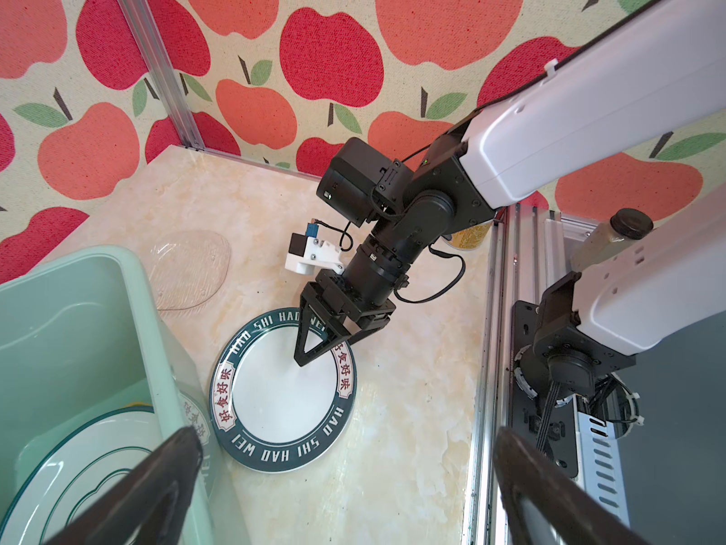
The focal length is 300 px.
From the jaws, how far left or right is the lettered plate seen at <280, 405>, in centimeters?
left: 7.7 centimeters
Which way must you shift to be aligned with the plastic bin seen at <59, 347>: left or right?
left
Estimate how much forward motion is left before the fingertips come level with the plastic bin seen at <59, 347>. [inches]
7.1 inches
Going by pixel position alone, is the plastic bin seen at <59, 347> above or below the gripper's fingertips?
above
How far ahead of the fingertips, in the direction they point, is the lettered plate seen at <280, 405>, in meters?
0.205 meters
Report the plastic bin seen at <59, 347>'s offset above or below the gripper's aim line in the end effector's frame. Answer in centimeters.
down: 11.6 centimeters
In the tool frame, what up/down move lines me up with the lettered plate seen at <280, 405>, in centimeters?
down: 22.6 centimeters
